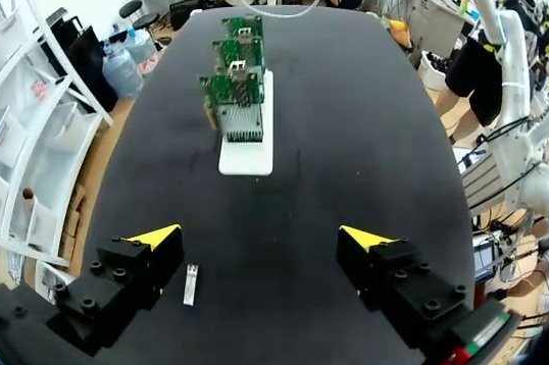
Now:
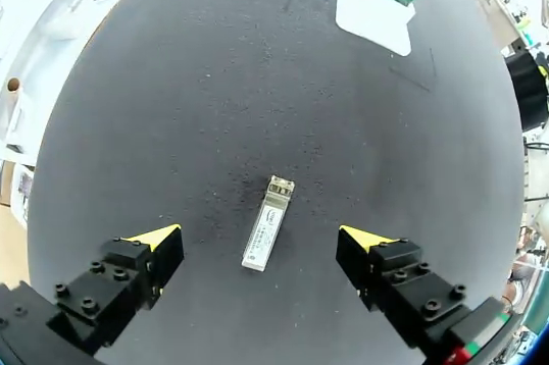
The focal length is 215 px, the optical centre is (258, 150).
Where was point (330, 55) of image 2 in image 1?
[214, 198]
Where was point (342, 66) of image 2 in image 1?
[221, 203]
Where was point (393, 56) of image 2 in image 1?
[258, 179]
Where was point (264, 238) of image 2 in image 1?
[189, 292]
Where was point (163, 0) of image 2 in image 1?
[130, 173]
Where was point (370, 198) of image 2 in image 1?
[242, 271]
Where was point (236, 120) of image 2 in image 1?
hidden
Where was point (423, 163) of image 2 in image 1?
[283, 245]
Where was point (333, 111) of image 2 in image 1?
[216, 231]
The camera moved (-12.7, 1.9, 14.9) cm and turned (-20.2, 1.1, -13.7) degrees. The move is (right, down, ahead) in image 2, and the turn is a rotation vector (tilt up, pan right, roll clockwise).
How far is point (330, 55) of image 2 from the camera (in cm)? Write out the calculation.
Same point in image 1: (214, 198)
Lens distortion: too large to triangulate
Depth by eye ≈ 15.0 cm
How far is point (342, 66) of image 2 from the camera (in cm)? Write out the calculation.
Same point in image 1: (221, 203)
Lens distortion: too large to triangulate
Depth by eye ≈ 14.9 cm
